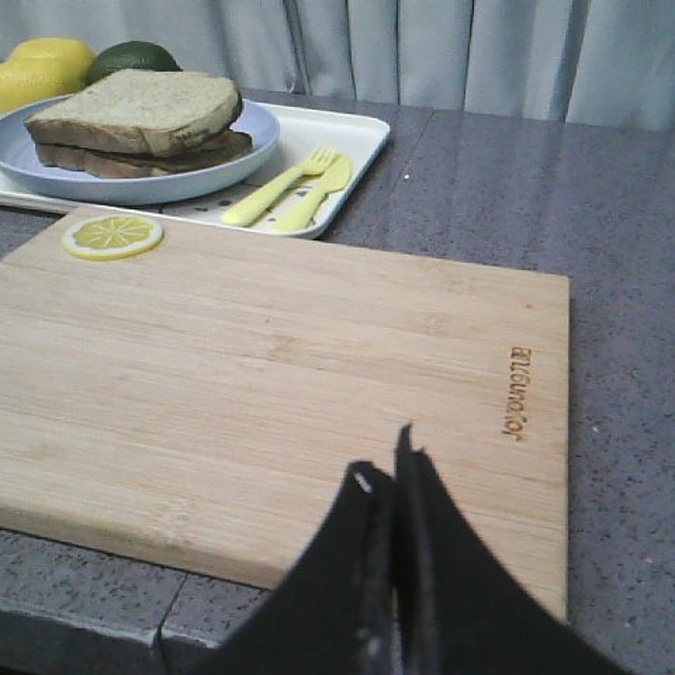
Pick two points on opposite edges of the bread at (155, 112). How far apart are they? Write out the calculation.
Real span ≈ 15.0 cm
Edge pixels: (41, 110), (237, 115)
Apparent span = √((237 − 41)² + (115 − 110)²) = 196 px
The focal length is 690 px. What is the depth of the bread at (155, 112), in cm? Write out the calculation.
Distance from the camera = focal length × real span / apparent span = 690 × 15.0 / 196 = 52.8 cm
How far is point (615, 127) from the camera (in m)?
0.72
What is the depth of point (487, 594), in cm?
7.4
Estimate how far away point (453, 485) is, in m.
0.28
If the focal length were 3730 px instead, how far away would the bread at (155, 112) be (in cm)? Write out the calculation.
Distance from the camera = focal length × real span / apparent span = 3730 × 15.0 / 196 = 285.5 cm
